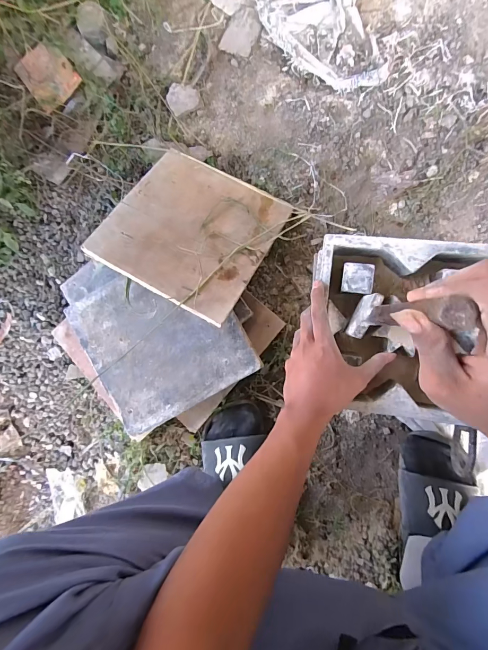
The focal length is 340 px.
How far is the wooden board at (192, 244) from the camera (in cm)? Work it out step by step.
Edge pixels: (122, 199), (255, 272)
Physical span ≈ 24.0 cm
Apparent span = √((255 - 122)² + (272 - 199)²) = 152 px
Depth = focal length · physical span / apparent span = 340 · 24.0 / 152 = 53.7 cm
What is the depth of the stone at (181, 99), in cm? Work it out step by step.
Edge pixels: (165, 99), (200, 99)
Physical span ≈ 6.0 cm
Apparent span = 200 - 165 = 35 px
Depth = focal length · physical span / apparent span = 340 · 6.0 / 35 = 58.3 cm
